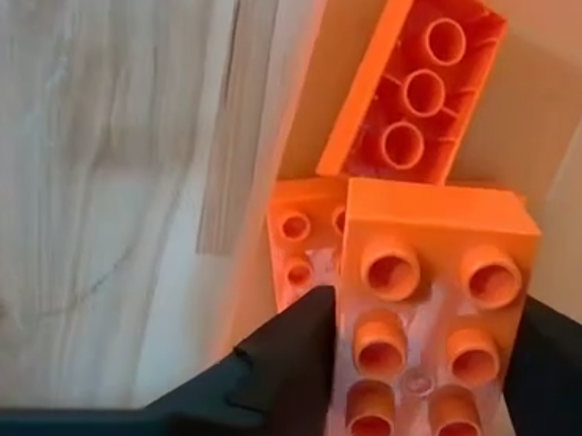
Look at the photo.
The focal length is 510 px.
1. what is distance of the orange brick at <425, 336> to the camera
It's about 8.5 cm away.
2. Estimate how far the point at <262, 204> lies from the orange brick at <425, 336> in the physical scene.
10.8 cm or so.
3. Would the point at <152, 112> be more than 40 cm from the camera in this shot?
No
4. What's the straight distance from the point at <152, 112> over to the point at <314, 46>?
Best guess: 5.5 cm.
